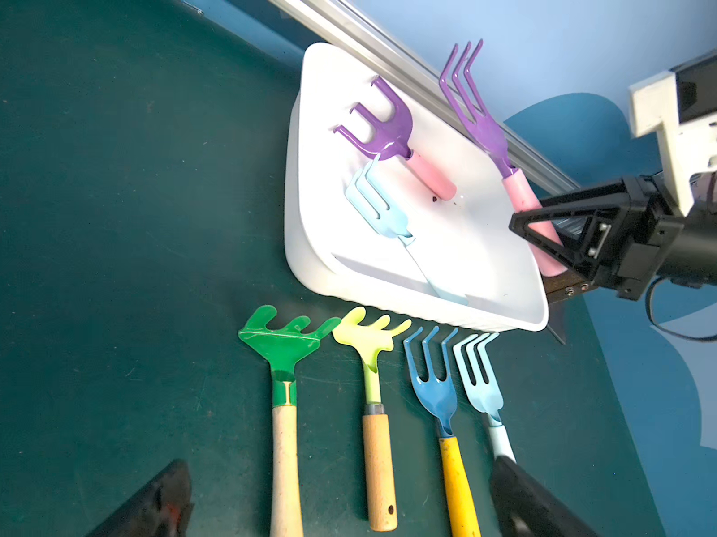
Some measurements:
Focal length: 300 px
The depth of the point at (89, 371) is 16.7 cm.
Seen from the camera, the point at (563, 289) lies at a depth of 50.8 cm.
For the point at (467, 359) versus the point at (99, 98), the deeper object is the point at (467, 359).
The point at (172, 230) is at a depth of 22.2 cm.
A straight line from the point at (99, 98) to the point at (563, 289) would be 62.1 cm long.
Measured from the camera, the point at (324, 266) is 21.6 cm away.
